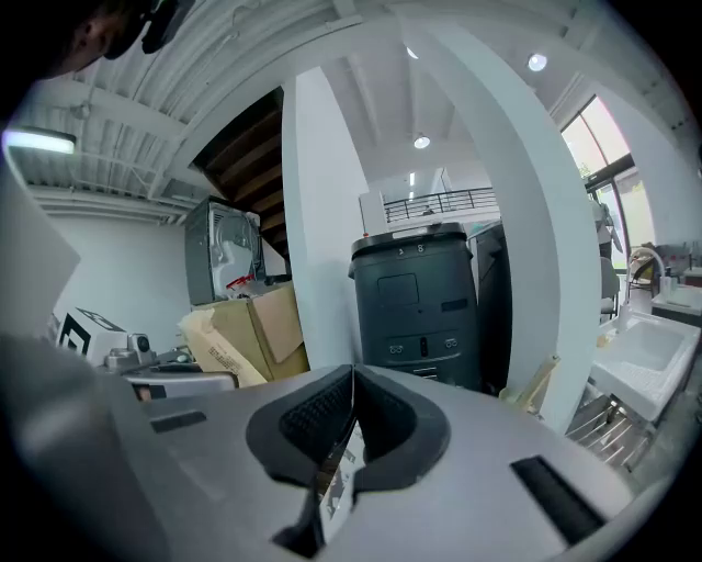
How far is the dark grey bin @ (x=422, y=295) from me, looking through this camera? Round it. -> Approx. 25 in
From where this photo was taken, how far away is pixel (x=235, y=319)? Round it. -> Approx. 21 in
